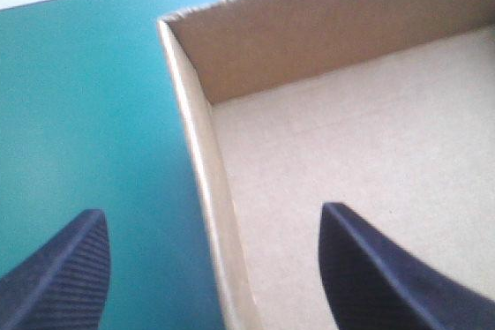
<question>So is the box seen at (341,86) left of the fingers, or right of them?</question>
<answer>For the box, it's right.</answer>
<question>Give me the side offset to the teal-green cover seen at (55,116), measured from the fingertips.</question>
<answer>Looks like 10.0 cm to the left.</answer>
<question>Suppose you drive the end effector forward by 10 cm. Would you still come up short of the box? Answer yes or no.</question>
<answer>yes</answer>
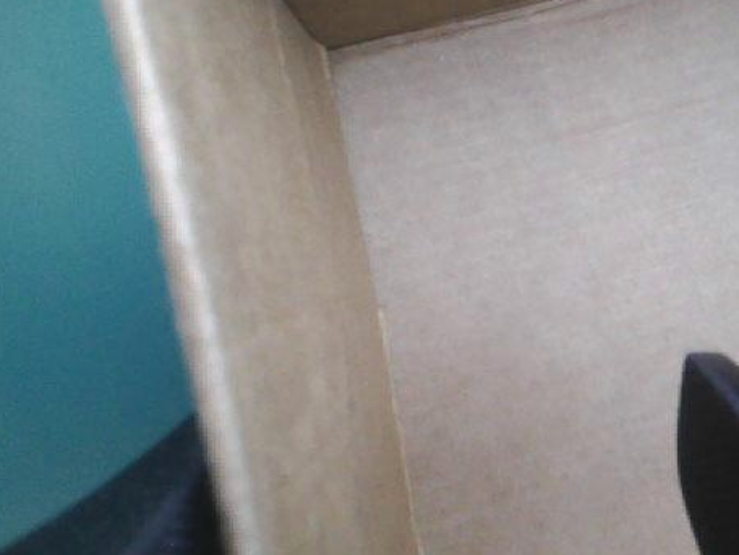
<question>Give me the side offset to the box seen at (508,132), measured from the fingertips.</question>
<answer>Looks like 0.6 cm to the right.</answer>
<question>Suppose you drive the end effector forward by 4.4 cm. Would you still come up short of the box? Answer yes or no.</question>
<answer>yes</answer>
